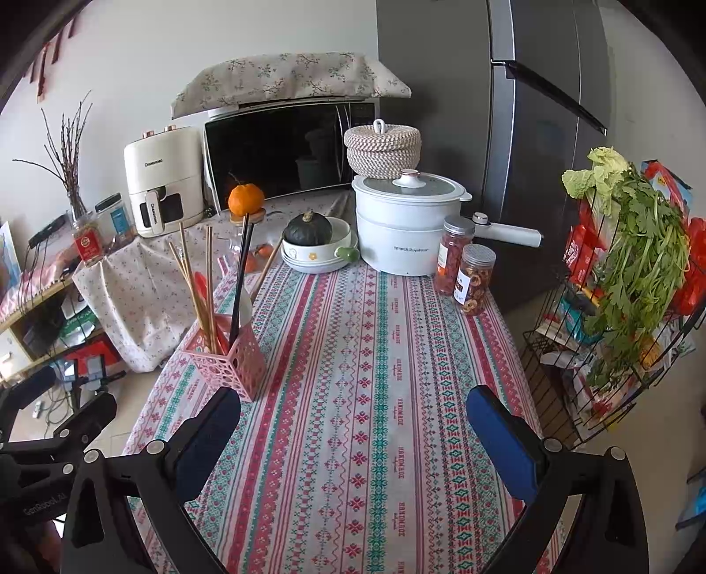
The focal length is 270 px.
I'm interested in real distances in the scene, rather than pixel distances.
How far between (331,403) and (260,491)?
0.149 meters

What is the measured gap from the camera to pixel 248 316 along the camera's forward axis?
30.7 cm

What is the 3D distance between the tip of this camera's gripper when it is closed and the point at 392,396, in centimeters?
23.7

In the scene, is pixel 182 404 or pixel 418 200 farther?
pixel 418 200

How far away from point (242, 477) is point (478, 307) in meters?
0.453

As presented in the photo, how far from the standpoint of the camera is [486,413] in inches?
3.52

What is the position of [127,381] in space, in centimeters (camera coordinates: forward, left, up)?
(68.7, 80.2, -24.9)

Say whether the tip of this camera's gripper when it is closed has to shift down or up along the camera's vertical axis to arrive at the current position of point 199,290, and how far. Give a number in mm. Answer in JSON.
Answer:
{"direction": "up", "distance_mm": 63}

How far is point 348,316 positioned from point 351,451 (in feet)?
0.786

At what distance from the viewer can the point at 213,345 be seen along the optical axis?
1.074ft

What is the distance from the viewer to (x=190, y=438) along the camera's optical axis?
2.69 inches

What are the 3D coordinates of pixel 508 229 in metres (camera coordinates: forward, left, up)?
(0.508, -0.334, 0.177)

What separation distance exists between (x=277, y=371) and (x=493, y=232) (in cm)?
50.4

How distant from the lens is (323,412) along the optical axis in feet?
1.092

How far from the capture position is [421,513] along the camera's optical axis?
0.222 meters

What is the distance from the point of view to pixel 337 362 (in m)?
0.397

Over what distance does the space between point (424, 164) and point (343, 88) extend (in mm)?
354

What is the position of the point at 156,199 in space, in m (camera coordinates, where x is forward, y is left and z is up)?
(0.489, 0.481, 0.268)

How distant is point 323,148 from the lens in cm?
61.7

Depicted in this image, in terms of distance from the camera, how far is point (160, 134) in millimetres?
440

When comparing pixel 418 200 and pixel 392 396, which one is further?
pixel 418 200

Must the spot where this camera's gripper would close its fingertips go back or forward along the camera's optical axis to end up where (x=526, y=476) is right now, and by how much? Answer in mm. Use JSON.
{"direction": "back", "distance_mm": 71}

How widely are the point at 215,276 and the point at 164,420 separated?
51.5cm

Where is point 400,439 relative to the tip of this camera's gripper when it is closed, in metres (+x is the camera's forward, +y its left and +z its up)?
(0.170, -0.054, -0.118)

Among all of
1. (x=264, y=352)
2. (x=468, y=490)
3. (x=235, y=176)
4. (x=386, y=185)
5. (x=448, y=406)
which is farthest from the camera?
(x=235, y=176)

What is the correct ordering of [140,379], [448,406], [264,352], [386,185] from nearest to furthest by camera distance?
[448,406]
[264,352]
[386,185]
[140,379]

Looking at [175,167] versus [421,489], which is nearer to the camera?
[421,489]
